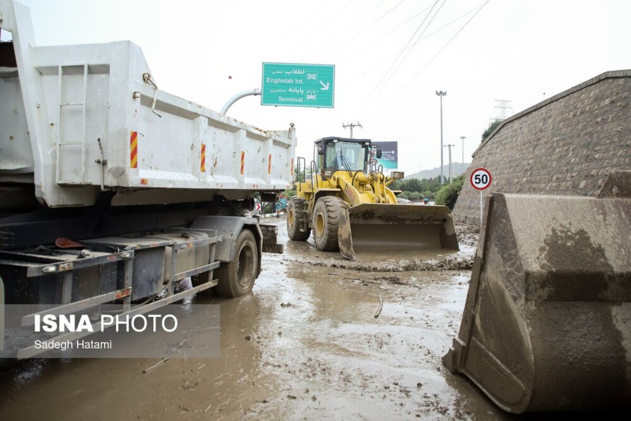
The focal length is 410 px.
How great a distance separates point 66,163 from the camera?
3275 millimetres

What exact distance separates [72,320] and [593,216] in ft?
12.0

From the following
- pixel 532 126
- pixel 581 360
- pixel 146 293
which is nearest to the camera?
pixel 581 360

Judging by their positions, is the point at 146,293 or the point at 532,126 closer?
the point at 146,293

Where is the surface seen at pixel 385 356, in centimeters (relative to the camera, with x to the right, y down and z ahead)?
(61, 128, 359)

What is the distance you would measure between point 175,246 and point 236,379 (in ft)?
4.90

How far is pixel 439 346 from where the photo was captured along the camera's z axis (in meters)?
3.86

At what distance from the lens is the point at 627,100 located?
11445 mm

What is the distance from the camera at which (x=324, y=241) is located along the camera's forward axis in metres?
9.34

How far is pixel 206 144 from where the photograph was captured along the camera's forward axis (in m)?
4.64

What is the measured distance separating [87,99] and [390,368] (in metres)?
3.28

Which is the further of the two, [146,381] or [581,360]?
[146,381]

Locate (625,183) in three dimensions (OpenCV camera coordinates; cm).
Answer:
(213, -18, 281)

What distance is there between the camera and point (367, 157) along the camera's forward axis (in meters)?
11.3

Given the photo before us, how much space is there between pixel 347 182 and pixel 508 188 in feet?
29.7

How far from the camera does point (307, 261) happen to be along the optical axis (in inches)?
330

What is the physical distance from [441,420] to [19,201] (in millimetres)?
3507

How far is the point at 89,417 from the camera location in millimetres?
2551

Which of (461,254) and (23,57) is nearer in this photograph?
(23,57)

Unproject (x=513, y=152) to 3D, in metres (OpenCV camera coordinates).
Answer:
(8.34, -2.43, 17.20)

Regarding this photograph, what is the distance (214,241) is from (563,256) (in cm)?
356

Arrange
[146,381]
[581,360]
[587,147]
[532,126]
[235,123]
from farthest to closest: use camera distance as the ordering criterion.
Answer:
[532,126] > [587,147] > [235,123] > [146,381] > [581,360]

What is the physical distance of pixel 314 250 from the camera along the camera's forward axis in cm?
992
